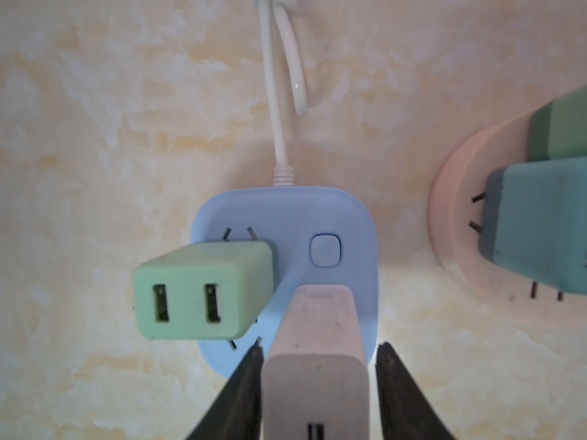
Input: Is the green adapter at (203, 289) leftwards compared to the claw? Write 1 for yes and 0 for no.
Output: 1
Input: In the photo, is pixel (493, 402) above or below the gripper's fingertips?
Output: below
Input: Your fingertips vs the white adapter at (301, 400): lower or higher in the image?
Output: higher
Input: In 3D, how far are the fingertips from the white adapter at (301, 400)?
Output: 1.0 in
